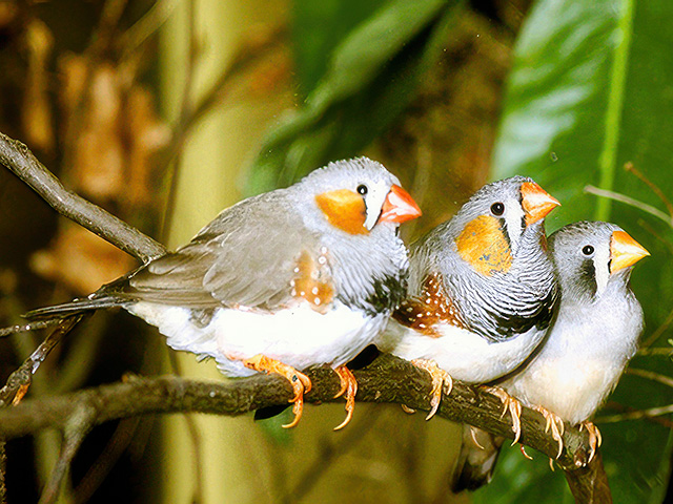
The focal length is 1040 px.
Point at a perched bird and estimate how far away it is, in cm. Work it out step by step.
Pixel: (279, 277)
Endpoints: (33, 318), (417, 214)
Apparent size = √((417 - 33)² + (318 - 214)²) = 398 px
Real size ≈ 9.7 cm
Distance from the camera = focal length · real size / apparent size = 1040 · 9.7 / 398 = 25.3 cm
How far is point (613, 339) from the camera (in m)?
0.31
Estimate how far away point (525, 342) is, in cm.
29.0
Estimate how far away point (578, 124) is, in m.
0.34
